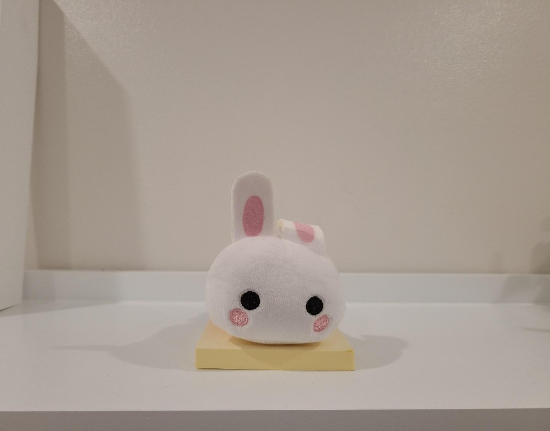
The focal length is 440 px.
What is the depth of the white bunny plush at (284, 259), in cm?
20.6
